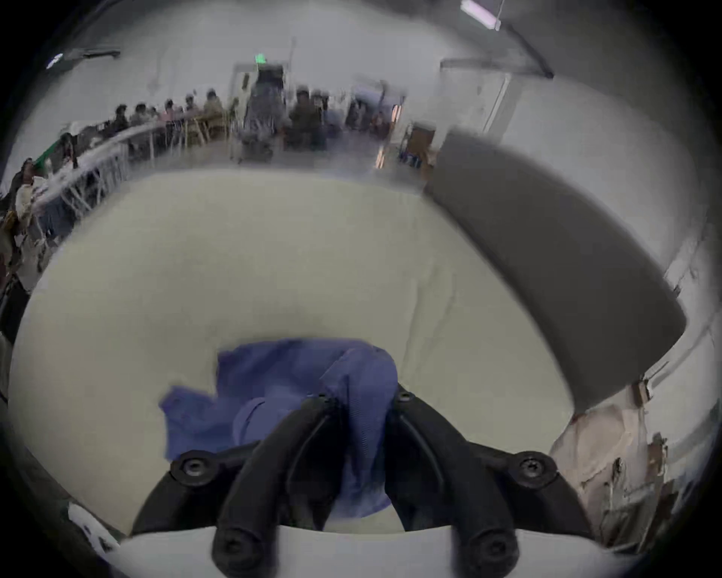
1. Am I right that point (507, 391) is closer to the camera than point (507, 223), or not?
yes
2. When you look at this picture and think about how far things are from the camera, which would you say is nearer, point (275, 379) or point (221, 164)?
point (275, 379)
3. I need to know which is nearer the camera, point (217, 172) or point (277, 331).
point (277, 331)
4. Give me the range from the camera to point (430, 226).
908 mm
